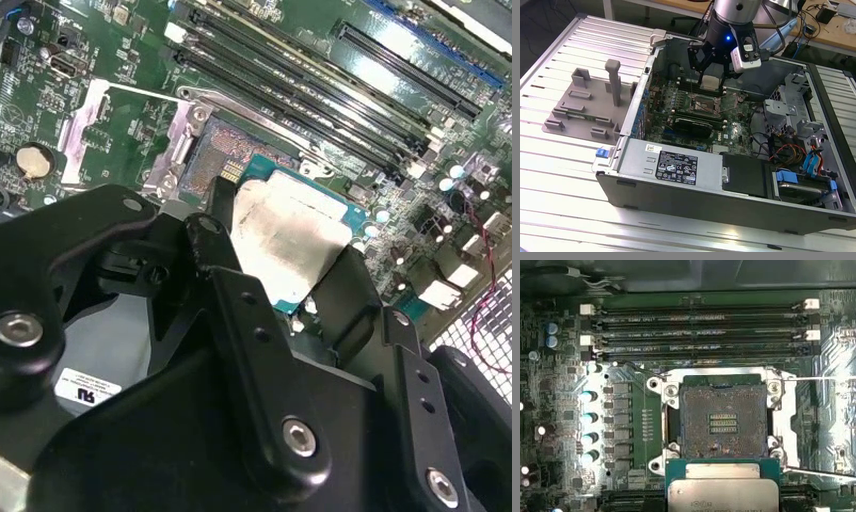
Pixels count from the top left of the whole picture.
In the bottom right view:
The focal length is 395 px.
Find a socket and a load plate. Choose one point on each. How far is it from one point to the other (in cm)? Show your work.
Socket: at (718, 420), depth ≈ 26.8 cm
Load plate: at (825, 424), depth ≈ 27.1 cm
Difference across the image ≈ 7.4 cm
Depth difference = 27.1 - 26.8 = 0.3 cm
Straight-line distance = √(difference across the image² + depth difference²) = √(7.4² + 0.3²) = 7.4 cm
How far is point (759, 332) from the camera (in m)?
0.271
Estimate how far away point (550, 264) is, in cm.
21.3
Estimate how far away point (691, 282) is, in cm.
25.6
